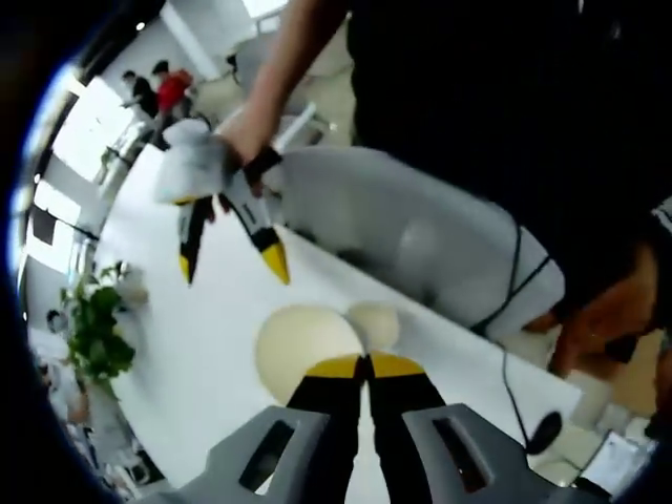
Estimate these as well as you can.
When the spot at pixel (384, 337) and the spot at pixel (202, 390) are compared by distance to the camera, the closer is the spot at pixel (384, 337).
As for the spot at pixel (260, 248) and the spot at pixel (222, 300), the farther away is the spot at pixel (222, 300).
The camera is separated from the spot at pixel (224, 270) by 419 millimeters.
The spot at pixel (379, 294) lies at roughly 354 millimeters from the camera.
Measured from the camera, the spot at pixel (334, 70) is 1487 millimeters away.
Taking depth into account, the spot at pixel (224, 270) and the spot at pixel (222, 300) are 66 millimeters apart.
